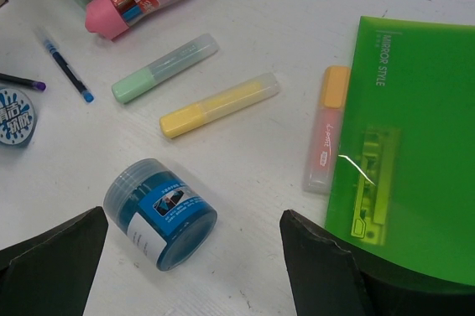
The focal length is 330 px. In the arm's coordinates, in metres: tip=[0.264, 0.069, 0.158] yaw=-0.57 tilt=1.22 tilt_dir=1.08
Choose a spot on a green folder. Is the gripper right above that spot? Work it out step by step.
Green folder: at (416, 142)
Going straight down, the gripper lands at: (236, 252)
Offset right in the image ≈ 0.152 m
Offset up in the image ≈ 0.084 m
Image right, in the arm's axes = (cos(yaw), sin(yaw)) = (cos(-0.57), sin(-0.57)) = (0.842, -0.540)
Image up, in the arm's axes = (-sin(yaw), cos(yaw)) = (0.540, 0.842)
Move = offset right * image right + offset up * image up = 0.152 * (0.842, -0.540) + 0.084 * (0.540, 0.842) = (0.173, -0.011) m
Goal = tip + move = (0.264, 0.069) + (0.173, -0.011) = (0.437, 0.058) m
Length of the move = sqrt(0.173^2 + (-0.011)^2) = 0.173 m
Lined up (within 0.02 m)? 0.173 >= 0.02, so no
